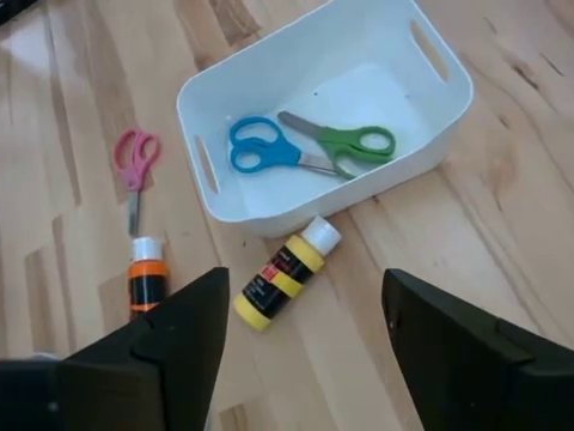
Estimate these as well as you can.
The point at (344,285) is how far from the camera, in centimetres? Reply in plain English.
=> I'd estimate 31.5 cm.
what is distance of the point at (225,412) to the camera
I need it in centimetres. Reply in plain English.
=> 31.0 cm from the camera.
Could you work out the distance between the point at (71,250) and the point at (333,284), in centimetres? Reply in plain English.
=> Best guess: 28.3 cm.
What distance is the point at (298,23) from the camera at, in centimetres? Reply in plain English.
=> Looks like 30.8 cm.
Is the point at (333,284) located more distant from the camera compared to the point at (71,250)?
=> no
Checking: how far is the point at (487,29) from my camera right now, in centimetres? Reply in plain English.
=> 34.9 cm from the camera.
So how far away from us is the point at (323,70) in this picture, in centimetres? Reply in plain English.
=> Roughly 36.1 cm.
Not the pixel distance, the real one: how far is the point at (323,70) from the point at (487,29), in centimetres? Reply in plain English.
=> The distance is about 14.7 cm.
